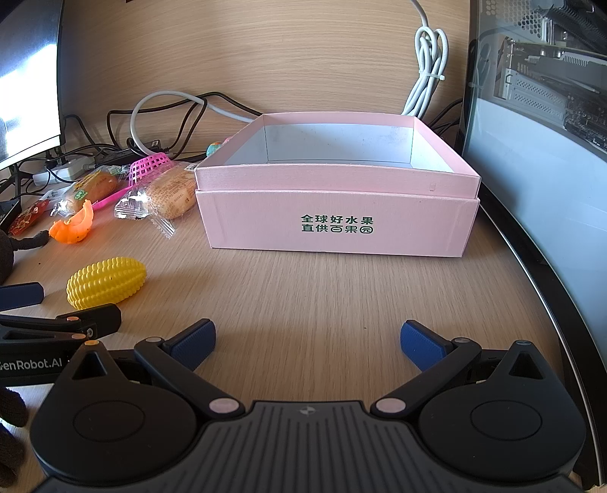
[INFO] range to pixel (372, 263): 19.7 cm
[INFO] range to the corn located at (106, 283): 15.1 cm
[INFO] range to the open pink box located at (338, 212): 18.4 cm
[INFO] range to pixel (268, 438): 4.7 cm
